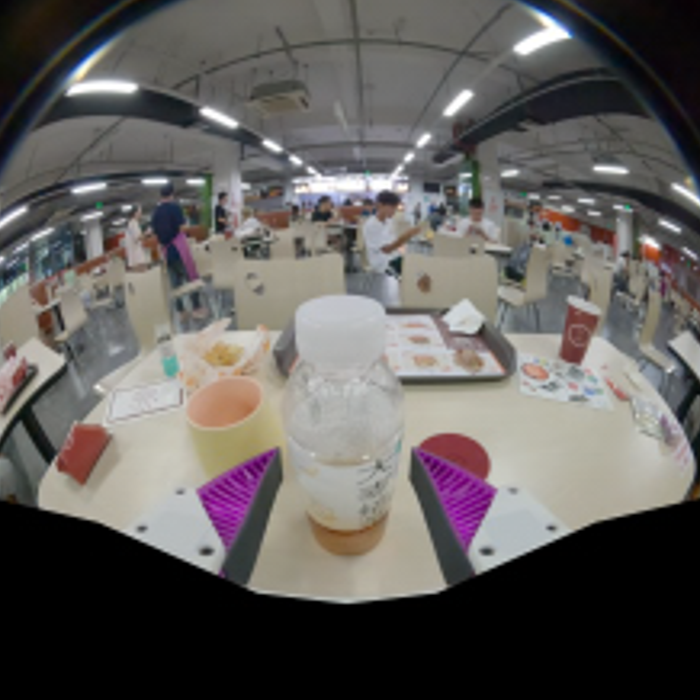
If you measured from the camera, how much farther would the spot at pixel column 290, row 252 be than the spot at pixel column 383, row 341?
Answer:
317.0cm.
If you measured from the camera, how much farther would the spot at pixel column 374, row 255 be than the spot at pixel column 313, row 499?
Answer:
233.2cm.
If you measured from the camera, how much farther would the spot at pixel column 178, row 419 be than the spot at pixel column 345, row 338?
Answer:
23.5cm.
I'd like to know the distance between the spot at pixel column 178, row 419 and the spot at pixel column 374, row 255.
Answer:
239.4cm.
